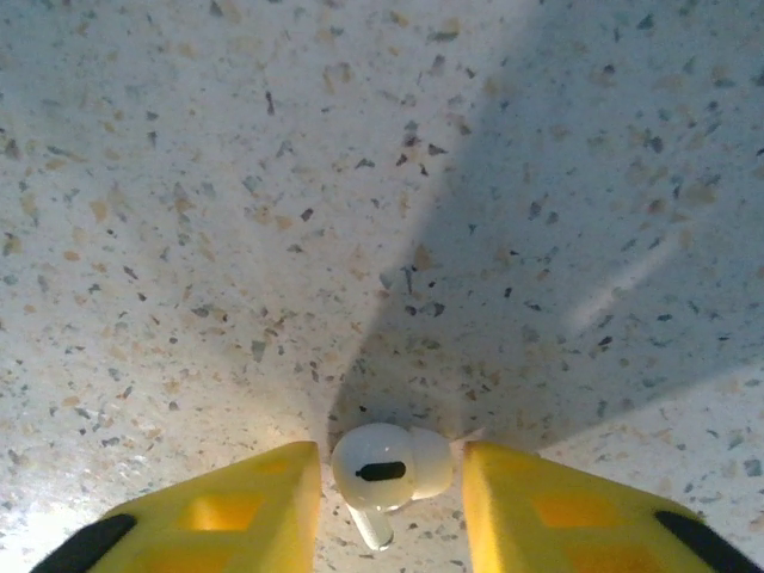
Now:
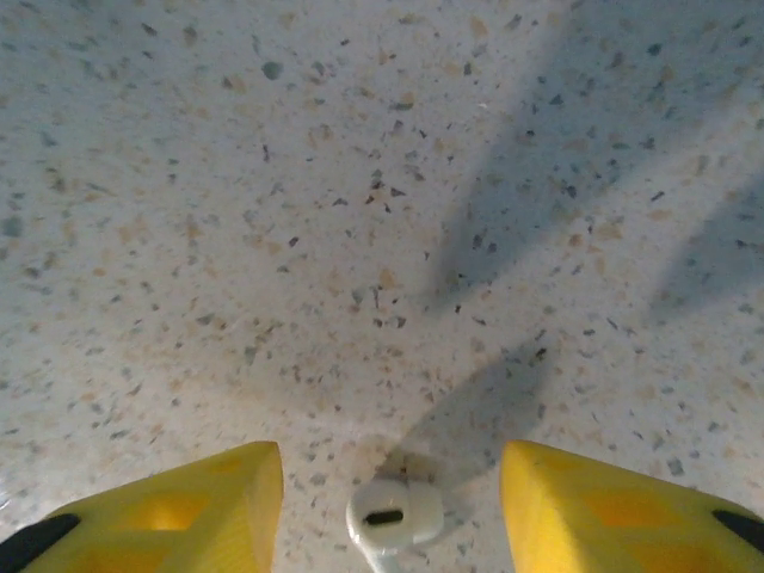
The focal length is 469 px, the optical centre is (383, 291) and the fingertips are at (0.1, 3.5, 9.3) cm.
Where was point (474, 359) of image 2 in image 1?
[525, 351]
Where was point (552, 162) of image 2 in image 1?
[634, 107]
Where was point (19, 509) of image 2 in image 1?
[5, 522]
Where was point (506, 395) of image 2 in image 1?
[561, 391]
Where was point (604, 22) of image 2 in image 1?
out of view
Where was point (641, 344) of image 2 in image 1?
[726, 330]
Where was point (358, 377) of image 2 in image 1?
[387, 374]
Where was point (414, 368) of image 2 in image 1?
[454, 362]
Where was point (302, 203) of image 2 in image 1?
[317, 166]
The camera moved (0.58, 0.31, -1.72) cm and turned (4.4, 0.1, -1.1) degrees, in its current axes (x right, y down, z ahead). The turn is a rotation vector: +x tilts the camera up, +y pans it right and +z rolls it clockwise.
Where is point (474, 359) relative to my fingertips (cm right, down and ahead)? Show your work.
Same point in image 1: (525, 351)
Lens distortion: small
Without the rotation = (525, 351) rotated by (-4.4, -0.1, 1.1) degrees = (524, 391)
Shift in x = 524 - 474 = 50 px
Pixels from centre = 524 - 383 = 141 px
Depth = (focal length × move right - pixels from centre × move ahead) / shift = (469 × 0.58 - 141 × (-1.72)) / 50 = (272.02 - (-242.52)) / 50 = 514.54 / 50 = 10.3 cm
Right of the camera = (x - centre x) × depth / focal length = (474 - 383) × 10.3 / 469 = 2.0 cm
Down from the camera = (y - centre y) × depth / focal length = (359 - 291) × 10.3 / 469 = 1.5 cm
Offset = (right, down, depth) - fingertips = (2.0, 1.5, 10.3) - (0.1, 3.5, 9.3) = (1.9, -2.0, 1.0) cm
Would closing now pinch that exact spot? no
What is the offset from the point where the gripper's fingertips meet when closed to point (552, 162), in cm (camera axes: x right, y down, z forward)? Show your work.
Same point in image 1: (634, 107)
Lens distortion: small
Without the rotation = (634, 107) rotated by (-4.4, -0.1, 1.1) degrees = (629, 152)
Shift in x = 629 - 552 = 77 px
Pixels from centre = 629 - 383 = 246 px
Depth = (focal length × move right - pixels from centre × move ahead) / shift = (469 × 0.58 - 246 × (-1.72)) / 77 = (272.02 - (-423.12)) / 77 = 695.14 / 77 = 9.0 cm
Right of the camera = (x - centre x) × depth / focal length = (552 - 383) × 9.0 / 469 = 3.2 cm
Down from the camera = (y - centre y) × depth / focal length = (162 - 291) × 9.0 / 469 = -2.5 cm
Offset = (right, down, depth) - fingertips = (3.2, -2.5, 9.0) - (0.1, 3.5, 9.3) = (3.1, -6.0, -0.3) cm
Would closing now pinch that exact spot? no
